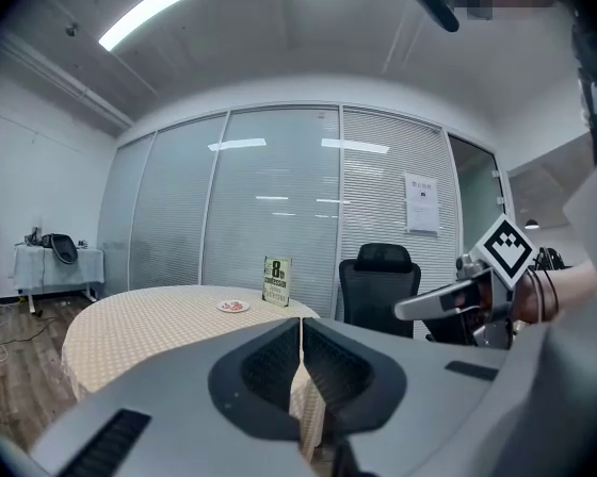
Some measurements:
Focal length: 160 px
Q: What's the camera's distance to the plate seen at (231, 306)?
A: approx. 69.2 centimeters
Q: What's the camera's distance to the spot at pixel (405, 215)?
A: approx. 113.4 centimeters
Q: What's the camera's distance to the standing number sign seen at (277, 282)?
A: approx. 81.6 centimeters
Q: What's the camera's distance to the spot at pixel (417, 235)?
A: approx. 111.3 centimeters
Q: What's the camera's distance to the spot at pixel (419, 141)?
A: approx. 117.4 centimeters
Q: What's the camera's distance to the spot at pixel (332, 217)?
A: approx. 118.0 centimeters
